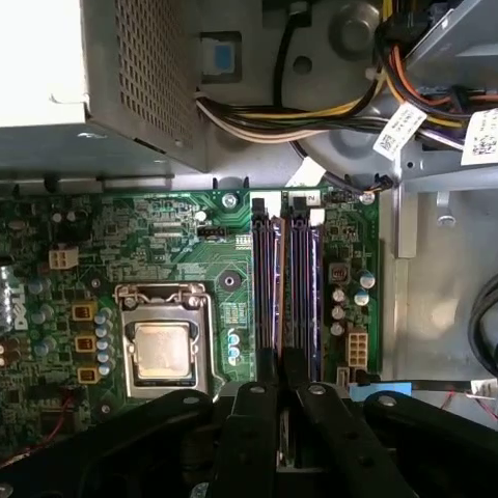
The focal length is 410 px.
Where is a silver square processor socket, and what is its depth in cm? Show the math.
Position in the image: (161, 341)
Endpoints: (163, 322), (163, 379)
Span in pixels = 379 - 322 = 57 px
Physical span ~ 3.3 cm
Depth = focal length * physical span / span in pixels = 410 * 3.3 / 57 = 23.7 cm
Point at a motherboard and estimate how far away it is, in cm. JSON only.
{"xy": [81, 306], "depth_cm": 22.3}
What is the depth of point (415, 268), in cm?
23.5
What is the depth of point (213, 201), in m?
0.220
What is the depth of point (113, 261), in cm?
22.7
